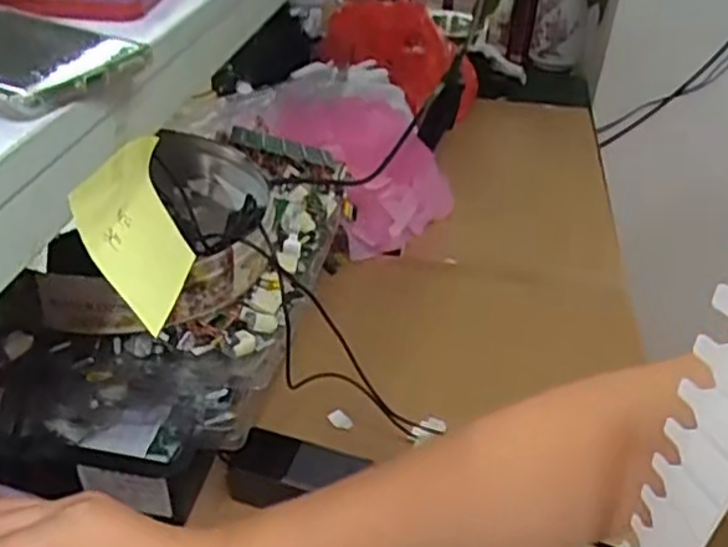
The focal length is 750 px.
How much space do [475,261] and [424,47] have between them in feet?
2.615

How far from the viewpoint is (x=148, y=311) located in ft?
1.128

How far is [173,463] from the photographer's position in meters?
0.647

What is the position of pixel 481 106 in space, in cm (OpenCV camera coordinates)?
(24.6, -35.1, 157.5)

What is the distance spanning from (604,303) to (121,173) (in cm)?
88.9

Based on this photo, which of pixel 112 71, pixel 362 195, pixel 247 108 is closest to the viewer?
pixel 112 71

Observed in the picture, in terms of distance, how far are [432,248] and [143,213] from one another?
2.486 feet

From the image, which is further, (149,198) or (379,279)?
(379,279)

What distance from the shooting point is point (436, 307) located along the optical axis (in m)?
1.157

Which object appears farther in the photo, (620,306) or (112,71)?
(620,306)

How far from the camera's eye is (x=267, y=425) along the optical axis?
2.395ft

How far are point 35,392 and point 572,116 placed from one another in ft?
4.965

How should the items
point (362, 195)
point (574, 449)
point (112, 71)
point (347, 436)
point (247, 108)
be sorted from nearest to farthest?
point (112, 71)
point (574, 449)
point (347, 436)
point (362, 195)
point (247, 108)

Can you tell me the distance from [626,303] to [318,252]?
1.696 ft

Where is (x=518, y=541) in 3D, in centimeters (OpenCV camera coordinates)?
(7.8, 13.5, 38.0)

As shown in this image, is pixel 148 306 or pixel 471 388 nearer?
pixel 148 306

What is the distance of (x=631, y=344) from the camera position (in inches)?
46.53

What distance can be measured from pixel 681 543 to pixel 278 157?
2.435ft

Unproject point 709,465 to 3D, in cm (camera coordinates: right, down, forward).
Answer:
(11.0, 6.1, 23.8)

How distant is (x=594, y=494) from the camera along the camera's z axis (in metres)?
0.368

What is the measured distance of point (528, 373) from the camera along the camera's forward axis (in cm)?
122.5

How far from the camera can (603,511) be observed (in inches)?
14.53

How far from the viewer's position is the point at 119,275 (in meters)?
0.335
